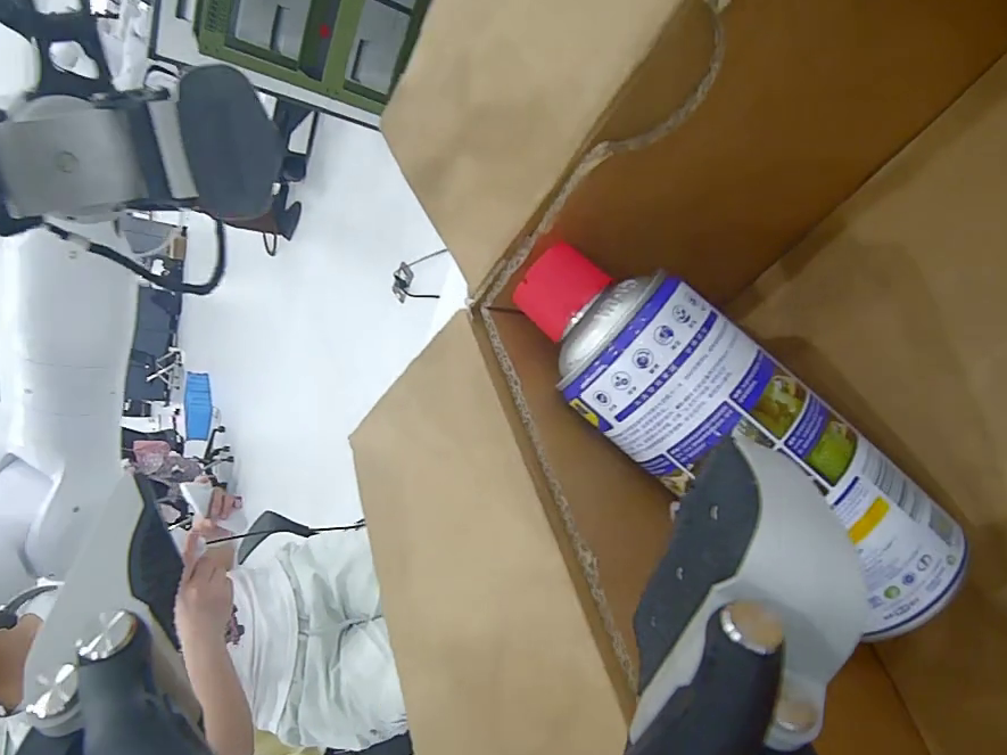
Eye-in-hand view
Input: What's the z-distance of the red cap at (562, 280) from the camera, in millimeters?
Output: 215 mm.
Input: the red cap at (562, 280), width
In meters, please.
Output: 0.032 m.
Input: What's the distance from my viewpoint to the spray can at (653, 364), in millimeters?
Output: 193 mm.
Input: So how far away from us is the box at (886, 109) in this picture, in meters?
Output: 0.210 m.
